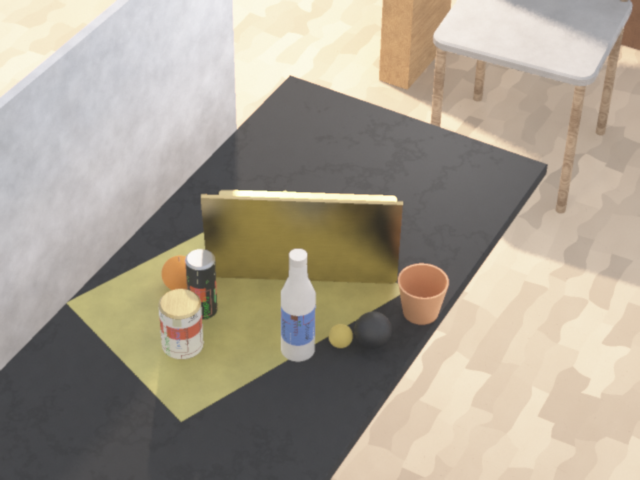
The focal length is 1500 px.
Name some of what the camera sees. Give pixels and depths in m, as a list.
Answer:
- can (181, 324): 2.598 m
- bottle (298, 310): 2.576 m

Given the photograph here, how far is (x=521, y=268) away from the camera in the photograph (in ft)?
12.952

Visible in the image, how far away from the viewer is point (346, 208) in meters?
2.649

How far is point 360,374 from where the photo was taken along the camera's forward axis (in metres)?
2.642

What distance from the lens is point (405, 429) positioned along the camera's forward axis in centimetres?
353.6

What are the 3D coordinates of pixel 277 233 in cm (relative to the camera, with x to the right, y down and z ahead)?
(-7.7, -1.2, 270.9)

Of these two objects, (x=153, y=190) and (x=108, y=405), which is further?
(x=153, y=190)

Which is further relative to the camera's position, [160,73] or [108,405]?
[160,73]

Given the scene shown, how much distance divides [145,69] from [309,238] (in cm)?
57.3

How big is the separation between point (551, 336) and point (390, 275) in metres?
1.089

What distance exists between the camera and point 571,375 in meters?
3.669

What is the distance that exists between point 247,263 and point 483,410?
1.026 metres

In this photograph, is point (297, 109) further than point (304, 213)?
Yes

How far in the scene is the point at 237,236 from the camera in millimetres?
2721

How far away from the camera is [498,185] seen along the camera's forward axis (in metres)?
3.026

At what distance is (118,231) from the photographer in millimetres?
3166

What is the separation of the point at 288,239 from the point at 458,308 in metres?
1.200

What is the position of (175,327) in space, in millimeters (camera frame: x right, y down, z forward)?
(-251, 152, 2603)
